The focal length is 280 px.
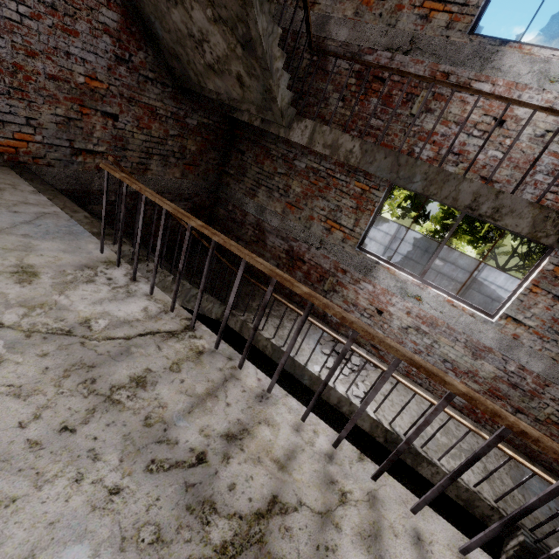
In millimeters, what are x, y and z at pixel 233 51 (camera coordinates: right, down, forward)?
(-549, -2725, 3348)

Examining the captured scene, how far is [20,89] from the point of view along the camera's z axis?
3350mm

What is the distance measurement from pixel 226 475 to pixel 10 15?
16.1 feet

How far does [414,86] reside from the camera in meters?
4.45

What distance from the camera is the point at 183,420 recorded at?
5.09 ft

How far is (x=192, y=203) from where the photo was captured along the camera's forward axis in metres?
6.50

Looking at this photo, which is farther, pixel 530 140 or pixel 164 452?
pixel 530 140

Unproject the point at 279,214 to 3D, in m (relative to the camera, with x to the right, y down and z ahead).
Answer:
(-0.01, -1.45, 6.23)

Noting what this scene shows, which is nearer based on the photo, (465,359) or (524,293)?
(524,293)

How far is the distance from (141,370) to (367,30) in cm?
595

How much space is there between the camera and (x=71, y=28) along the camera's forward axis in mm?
3430

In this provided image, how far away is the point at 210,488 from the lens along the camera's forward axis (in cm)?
132

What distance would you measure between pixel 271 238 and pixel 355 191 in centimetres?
214

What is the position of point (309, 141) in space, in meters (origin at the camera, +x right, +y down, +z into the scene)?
(0.42, -1.92, 3.91)

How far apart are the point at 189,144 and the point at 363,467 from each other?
19.6ft

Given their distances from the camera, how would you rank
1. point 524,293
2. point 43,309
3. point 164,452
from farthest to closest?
point 524,293, point 43,309, point 164,452

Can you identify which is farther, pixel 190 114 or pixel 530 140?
pixel 190 114

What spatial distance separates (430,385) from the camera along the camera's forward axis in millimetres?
5383

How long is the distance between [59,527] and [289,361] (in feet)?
13.4

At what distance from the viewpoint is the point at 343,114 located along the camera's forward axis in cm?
508

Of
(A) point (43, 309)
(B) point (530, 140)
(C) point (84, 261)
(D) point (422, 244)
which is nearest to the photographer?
(A) point (43, 309)

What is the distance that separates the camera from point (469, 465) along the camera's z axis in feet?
4.38

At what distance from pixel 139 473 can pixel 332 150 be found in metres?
3.87
